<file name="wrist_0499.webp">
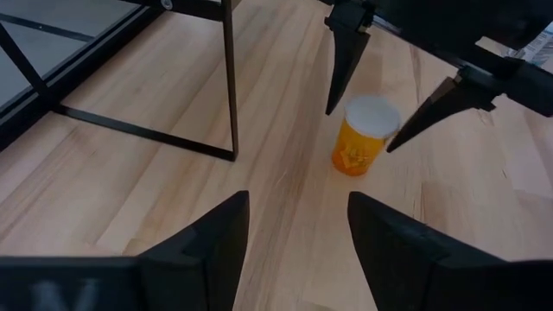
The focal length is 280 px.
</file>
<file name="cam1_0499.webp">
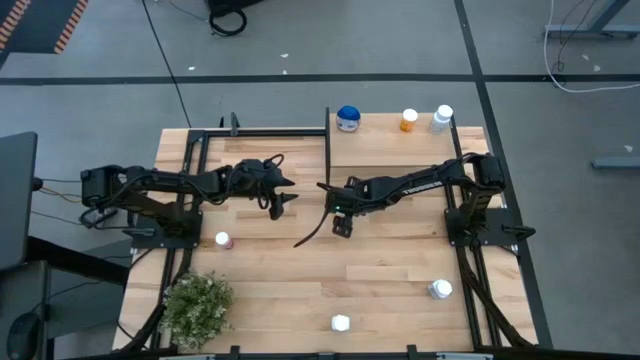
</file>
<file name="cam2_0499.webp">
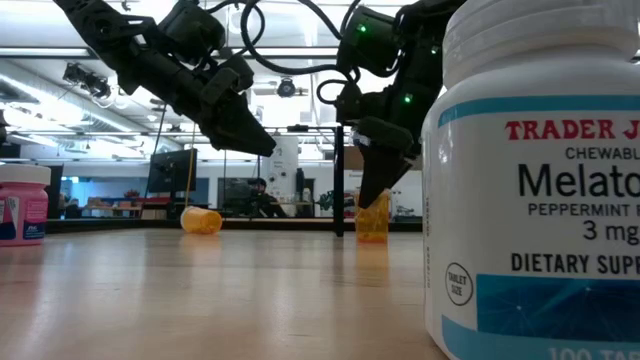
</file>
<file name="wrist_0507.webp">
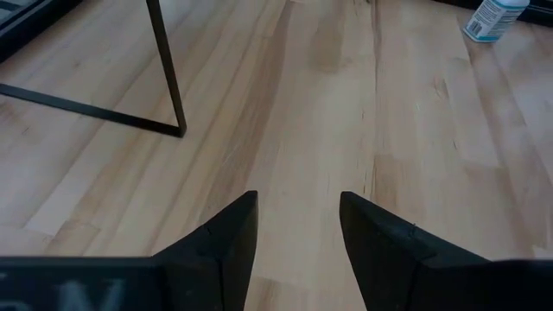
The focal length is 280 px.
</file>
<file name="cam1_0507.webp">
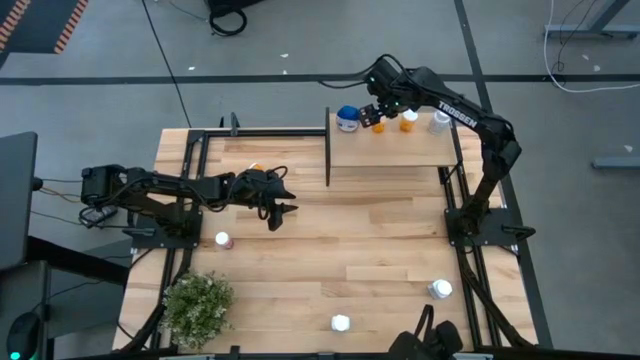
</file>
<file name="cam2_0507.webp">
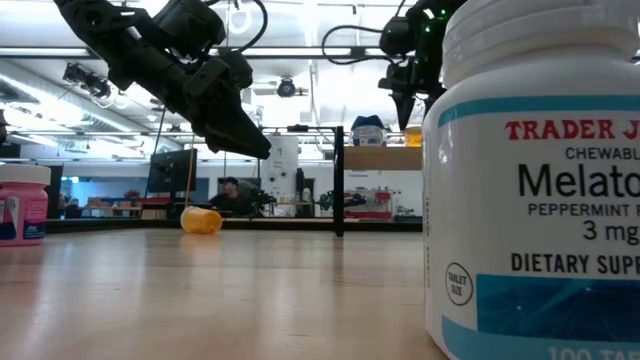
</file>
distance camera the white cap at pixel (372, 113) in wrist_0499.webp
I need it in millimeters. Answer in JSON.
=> {"result_mm": 232}
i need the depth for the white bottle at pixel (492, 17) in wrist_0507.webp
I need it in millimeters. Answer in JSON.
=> {"result_mm": 396}
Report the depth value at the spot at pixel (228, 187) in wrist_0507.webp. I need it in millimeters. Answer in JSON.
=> {"result_mm": 234}
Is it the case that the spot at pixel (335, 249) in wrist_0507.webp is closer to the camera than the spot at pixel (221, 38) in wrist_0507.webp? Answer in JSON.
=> {"result": true}
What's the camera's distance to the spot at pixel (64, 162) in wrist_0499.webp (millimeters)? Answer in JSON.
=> {"result_mm": 250}
